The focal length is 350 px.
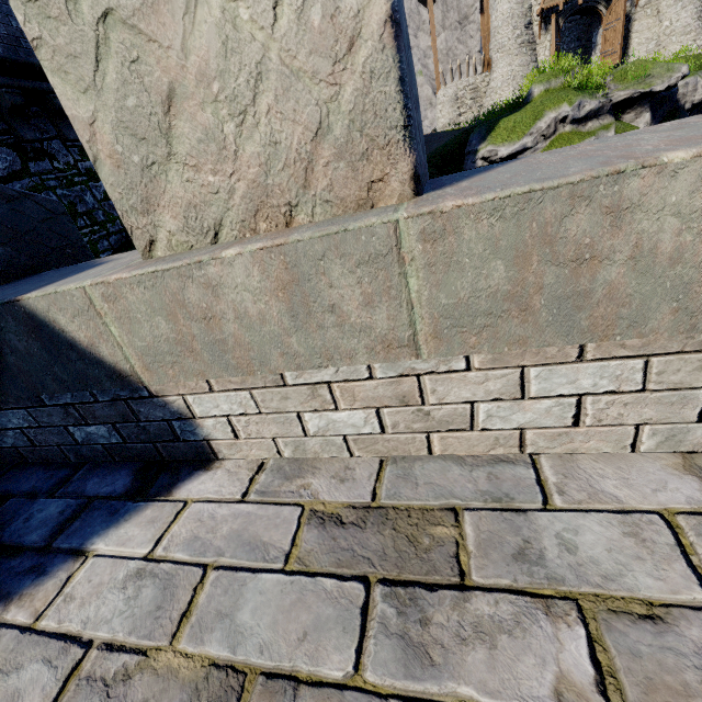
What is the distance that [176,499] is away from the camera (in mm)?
1715

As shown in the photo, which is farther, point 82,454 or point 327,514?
point 82,454

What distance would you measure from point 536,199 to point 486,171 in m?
0.65

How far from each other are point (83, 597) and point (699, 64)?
32.1 meters

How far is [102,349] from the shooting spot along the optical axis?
5.44 feet

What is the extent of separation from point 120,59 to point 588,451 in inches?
91.2

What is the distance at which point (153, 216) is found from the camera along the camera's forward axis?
1563 mm

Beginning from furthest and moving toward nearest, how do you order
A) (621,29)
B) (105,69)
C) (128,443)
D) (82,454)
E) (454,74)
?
(454,74) > (621,29) > (82,454) > (128,443) > (105,69)

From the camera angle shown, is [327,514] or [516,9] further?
[516,9]

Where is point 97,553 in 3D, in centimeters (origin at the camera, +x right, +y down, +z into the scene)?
(-112, 89, 154)

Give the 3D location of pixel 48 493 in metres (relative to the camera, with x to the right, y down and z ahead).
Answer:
(-1.76, 0.83, 2.04)

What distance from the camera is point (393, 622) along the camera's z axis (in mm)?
1062

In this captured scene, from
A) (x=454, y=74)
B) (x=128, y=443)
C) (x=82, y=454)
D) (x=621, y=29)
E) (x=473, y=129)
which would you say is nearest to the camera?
(x=128, y=443)

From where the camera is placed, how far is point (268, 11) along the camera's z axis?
112 centimetres

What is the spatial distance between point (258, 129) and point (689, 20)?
111 feet

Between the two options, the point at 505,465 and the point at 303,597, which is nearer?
the point at 303,597

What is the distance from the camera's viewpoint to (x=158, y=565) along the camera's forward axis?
56.2 inches

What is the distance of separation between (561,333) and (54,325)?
2143 mm

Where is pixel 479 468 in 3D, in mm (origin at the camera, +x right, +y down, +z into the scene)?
(535, 490, 1458)

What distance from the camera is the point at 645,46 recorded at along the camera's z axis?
22.1 metres

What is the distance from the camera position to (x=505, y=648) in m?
0.95

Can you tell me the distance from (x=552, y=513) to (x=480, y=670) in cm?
55

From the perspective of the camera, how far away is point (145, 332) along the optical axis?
1.55 meters
